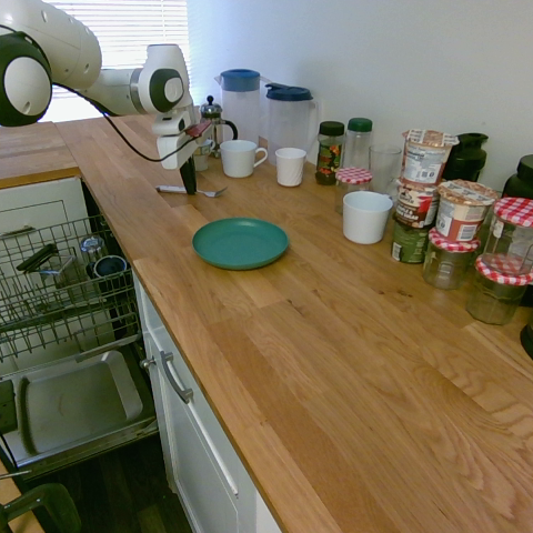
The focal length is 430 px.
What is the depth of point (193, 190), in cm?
110.9
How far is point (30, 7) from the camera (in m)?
0.57
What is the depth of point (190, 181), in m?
1.09
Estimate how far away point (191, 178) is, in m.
1.08
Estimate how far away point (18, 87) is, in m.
0.51
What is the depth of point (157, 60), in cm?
88.1
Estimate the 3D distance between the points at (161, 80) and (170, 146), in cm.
14.4
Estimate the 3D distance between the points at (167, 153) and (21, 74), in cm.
46.2
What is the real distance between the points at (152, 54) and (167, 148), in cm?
18.9
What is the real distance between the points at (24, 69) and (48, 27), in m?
0.12
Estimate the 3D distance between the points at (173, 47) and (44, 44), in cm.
36.8
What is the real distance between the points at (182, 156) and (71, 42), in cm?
39.8
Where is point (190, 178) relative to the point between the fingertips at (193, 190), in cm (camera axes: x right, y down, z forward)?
-0.3, -2.4, -3.9
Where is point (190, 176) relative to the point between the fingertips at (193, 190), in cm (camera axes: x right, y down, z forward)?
-0.3, -2.8, -4.4
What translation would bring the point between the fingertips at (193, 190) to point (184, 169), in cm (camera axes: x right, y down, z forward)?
-1.5, -4.3, -5.5
